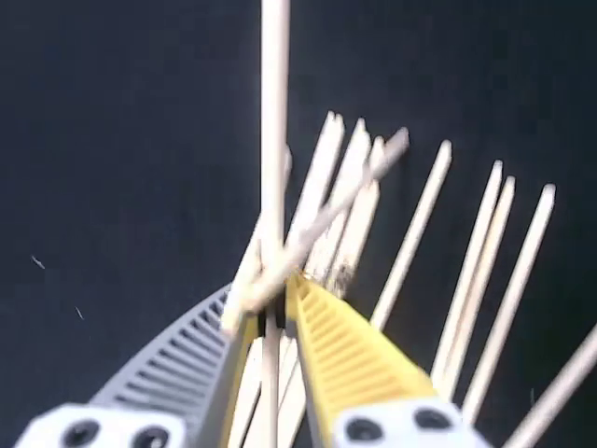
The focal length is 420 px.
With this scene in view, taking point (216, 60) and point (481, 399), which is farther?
point (216, 60)

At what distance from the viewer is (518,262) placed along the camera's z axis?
0.690ft

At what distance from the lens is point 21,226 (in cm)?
27.4

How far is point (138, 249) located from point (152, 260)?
0.012m

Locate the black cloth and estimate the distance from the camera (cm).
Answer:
(121,140), 27.1 cm

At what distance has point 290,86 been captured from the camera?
0.255 metres

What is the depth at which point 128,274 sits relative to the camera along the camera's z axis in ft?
0.831

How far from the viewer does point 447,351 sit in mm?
204

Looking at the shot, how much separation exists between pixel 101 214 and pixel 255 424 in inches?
6.08

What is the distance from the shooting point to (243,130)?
25.6 cm

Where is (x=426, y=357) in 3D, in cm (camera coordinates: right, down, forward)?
(6.9, 6.9, 21.1)

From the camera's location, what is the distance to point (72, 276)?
0.856 ft

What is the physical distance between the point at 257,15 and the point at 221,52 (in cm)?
3.2

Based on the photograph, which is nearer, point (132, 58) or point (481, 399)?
point (481, 399)

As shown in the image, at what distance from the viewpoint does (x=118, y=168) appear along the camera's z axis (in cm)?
26.8

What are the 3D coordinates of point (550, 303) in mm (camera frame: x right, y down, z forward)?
(125, 41, 203)

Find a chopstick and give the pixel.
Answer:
(274, 112)

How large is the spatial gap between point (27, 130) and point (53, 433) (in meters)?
0.275
